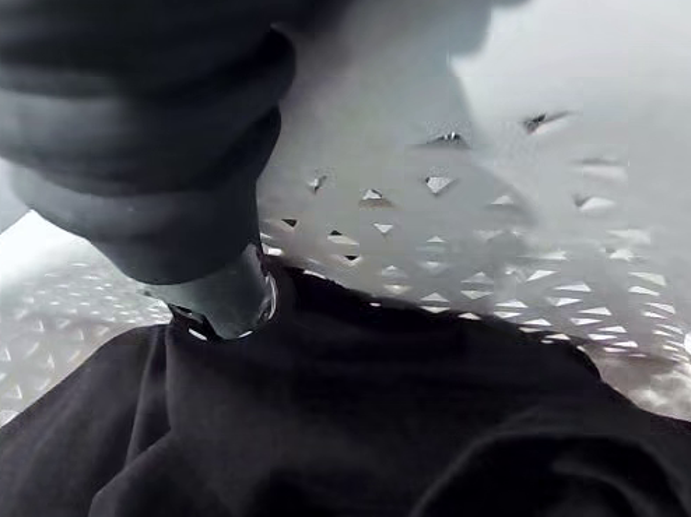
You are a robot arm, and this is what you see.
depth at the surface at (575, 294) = 10.9 cm
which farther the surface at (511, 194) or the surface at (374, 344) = the surface at (374, 344)
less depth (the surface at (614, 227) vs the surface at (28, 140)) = the surface at (28, 140)
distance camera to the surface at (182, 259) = 7.9 cm
